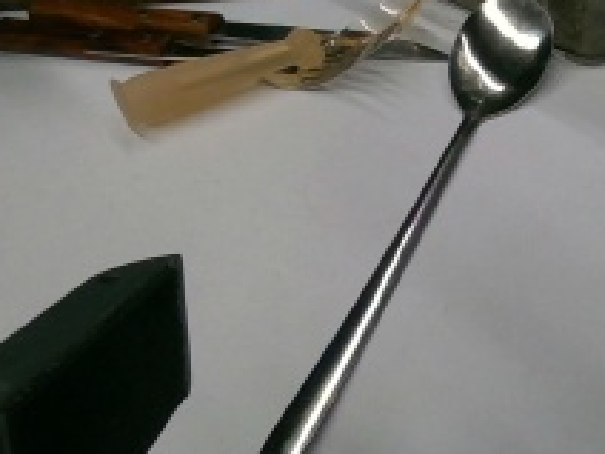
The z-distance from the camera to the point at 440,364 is 0.153 m.
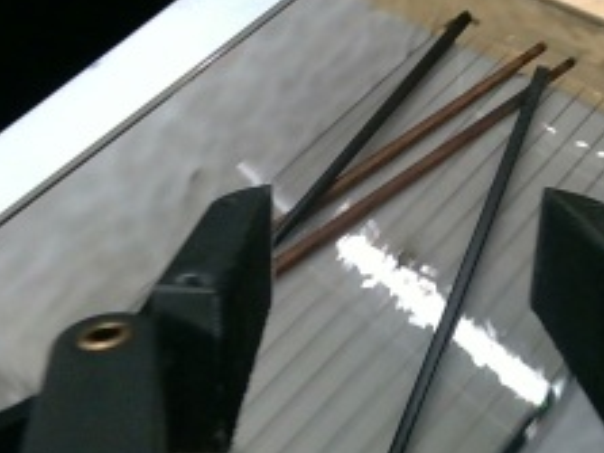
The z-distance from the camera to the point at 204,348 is 0.075 m.
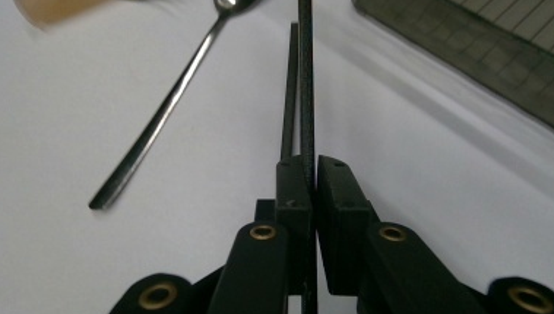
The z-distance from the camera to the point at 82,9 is 0.213 m.
